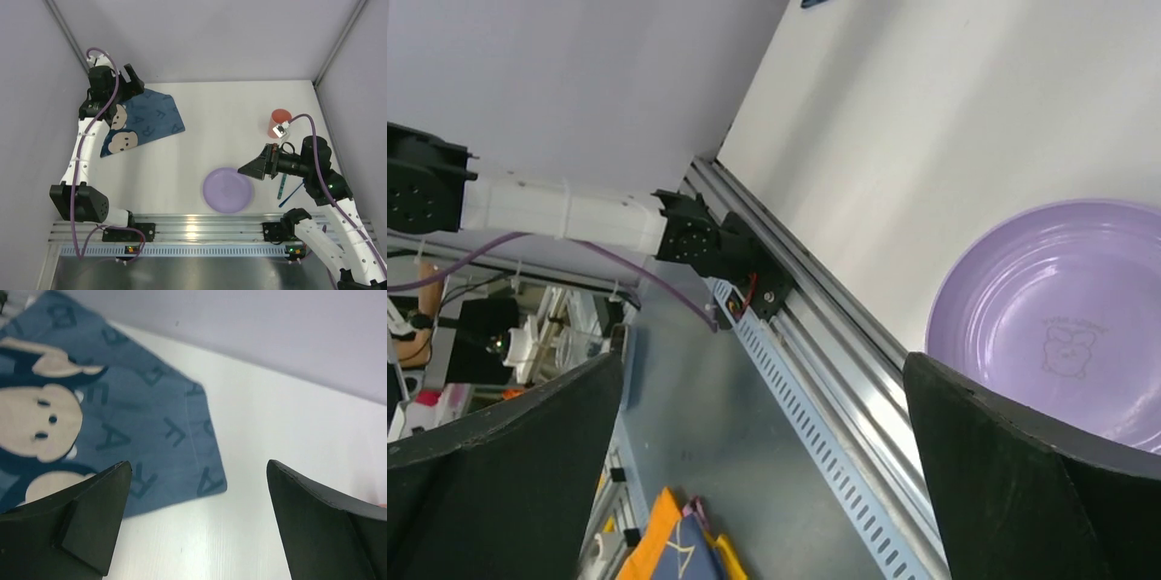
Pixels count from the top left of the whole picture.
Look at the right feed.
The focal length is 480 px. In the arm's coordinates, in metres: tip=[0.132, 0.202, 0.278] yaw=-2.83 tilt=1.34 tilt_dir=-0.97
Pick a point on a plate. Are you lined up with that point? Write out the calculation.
Plate: at (1064, 326)
Spot straight below the gripper: (1078, 410)
Error right in the picture ≈ 0.004 m
Error up in the picture ≈ 0.057 m
Picture right, in the arm's axes = (cos(yaw), sin(yaw)) = (cos(-2.83), sin(-2.83)) = (-0.952, -0.307)
Picture up, in the arm's axes = (-sin(yaw), cos(yaw)) = (0.307, -0.952)
Move = error right * picture right + error up * picture up = 0.004 * (-0.952, -0.307) + 0.057 * (0.307, -0.952) = (0.014, -0.055) m
Target = tip + move = (0.132, 0.202) + (0.014, -0.055) = (0.146, 0.147) m
Distance to move = sqrt(0.014^2 + (-0.055)^2) = 0.057 m
Lined up (within 0.02 m)? 0.057 >= 0.02, so no
